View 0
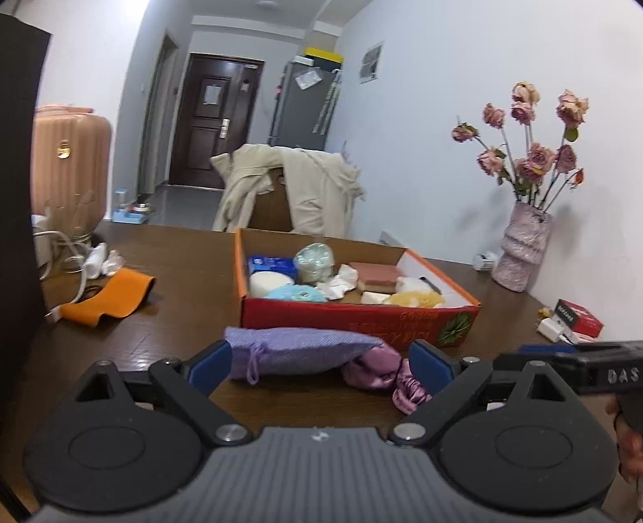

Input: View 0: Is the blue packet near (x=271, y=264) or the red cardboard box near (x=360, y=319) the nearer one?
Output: red cardboard box
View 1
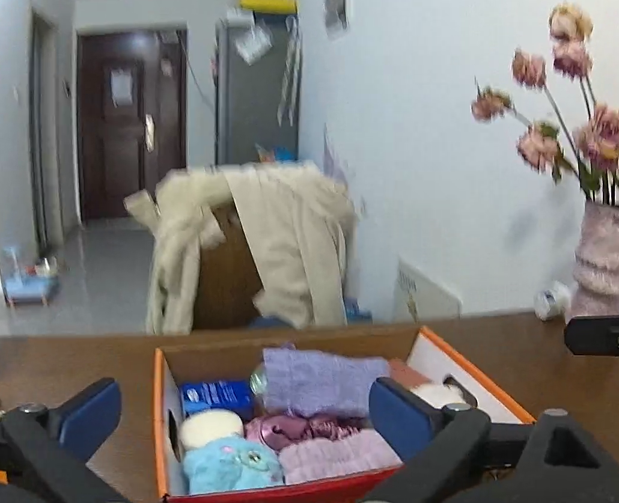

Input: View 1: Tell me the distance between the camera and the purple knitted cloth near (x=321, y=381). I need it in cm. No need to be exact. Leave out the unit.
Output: 43
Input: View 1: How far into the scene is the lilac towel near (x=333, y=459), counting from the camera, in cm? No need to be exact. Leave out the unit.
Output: 35
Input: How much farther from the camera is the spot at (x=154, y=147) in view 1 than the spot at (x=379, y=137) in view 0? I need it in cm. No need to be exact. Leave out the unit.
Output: 256
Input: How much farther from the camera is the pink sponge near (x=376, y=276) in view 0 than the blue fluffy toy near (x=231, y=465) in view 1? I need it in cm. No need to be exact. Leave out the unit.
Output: 18
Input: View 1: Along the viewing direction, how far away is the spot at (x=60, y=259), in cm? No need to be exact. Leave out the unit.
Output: 322
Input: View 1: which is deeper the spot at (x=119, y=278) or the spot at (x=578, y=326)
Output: spot at (x=119, y=278)
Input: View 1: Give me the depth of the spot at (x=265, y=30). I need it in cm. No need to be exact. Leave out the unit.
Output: 278
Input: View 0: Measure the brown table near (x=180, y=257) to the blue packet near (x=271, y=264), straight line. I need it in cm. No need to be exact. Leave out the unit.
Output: 16
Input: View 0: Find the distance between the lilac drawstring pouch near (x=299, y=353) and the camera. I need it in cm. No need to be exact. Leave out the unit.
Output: 25
